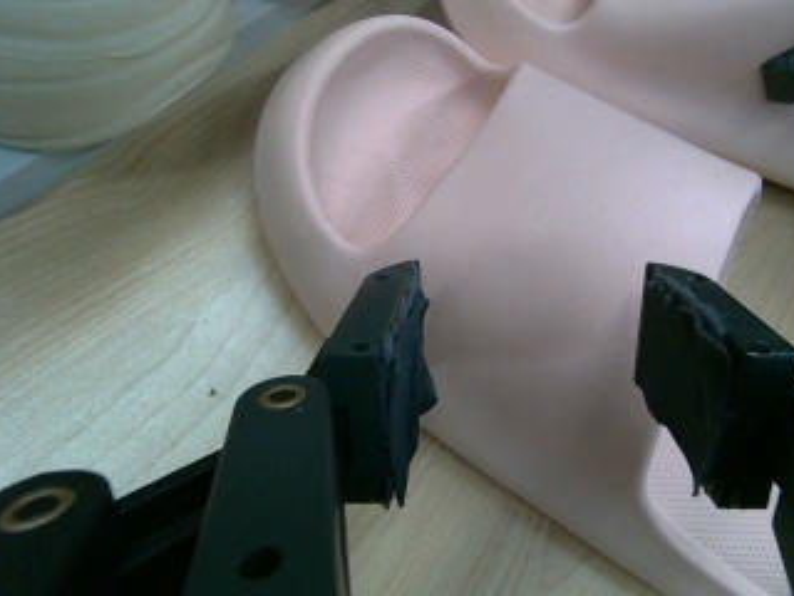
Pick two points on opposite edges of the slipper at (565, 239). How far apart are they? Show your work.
Real size ≈ 10.6 cm
Edge pixels: (462, 452), (626, 115)
Size in pixels = √((626 - 462)² + (452 - 115)²) = 375 px
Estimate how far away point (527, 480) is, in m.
0.153
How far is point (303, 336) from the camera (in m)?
0.163
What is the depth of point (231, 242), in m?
0.165
